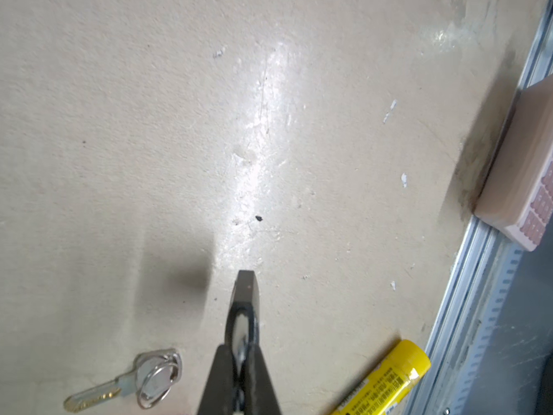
Determine the distance from the surface at (104,383) to the surface at (468,103). I need it in centimetres. Answer: 28.8 cm
Determine the distance from the surface at (277,66) to the surface at (516,353). I need it in centimetres. Answer: 50.4 cm
Determine the distance from the surface at (262,98) to the surface at (54,154). I need it in centimetres. Answer: 9.1 cm
